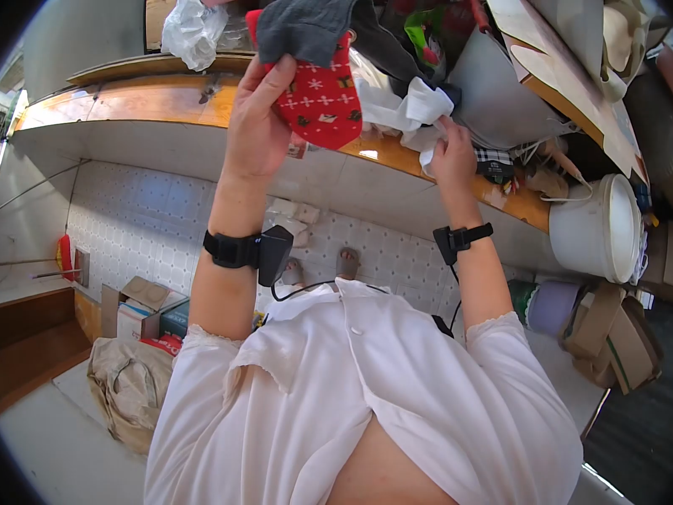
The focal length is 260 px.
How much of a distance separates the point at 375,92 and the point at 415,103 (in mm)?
82

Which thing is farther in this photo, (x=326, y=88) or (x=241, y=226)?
(x=241, y=226)

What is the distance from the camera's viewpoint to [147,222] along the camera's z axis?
1334 mm

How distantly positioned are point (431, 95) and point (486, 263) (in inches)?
11.55

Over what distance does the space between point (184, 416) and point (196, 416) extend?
0.01 meters

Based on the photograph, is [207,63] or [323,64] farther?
[207,63]

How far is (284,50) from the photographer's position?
0.16 m

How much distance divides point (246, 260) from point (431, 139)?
42.2 centimetres

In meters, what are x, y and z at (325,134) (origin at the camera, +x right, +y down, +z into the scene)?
(-0.012, -0.116, 0.236)

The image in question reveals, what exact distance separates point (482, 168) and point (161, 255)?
170.5 centimetres

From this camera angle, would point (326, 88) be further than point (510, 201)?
No

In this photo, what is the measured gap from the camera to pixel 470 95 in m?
0.39

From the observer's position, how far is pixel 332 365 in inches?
8.87

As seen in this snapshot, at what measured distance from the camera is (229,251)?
0.863 feet

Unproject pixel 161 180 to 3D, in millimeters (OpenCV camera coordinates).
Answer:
(-1136, -460, 1341)

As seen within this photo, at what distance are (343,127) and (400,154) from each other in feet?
1.01

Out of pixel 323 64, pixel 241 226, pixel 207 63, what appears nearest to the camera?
pixel 323 64

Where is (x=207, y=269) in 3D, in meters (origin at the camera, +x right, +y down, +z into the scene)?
(-0.151, 0.020, 0.275)

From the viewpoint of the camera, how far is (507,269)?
59.51 inches

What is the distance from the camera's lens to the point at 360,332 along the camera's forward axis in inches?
11.30

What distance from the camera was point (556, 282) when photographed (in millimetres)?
1135

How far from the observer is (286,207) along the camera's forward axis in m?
1.31

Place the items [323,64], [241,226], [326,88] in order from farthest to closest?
1. [241,226]
2. [326,88]
3. [323,64]
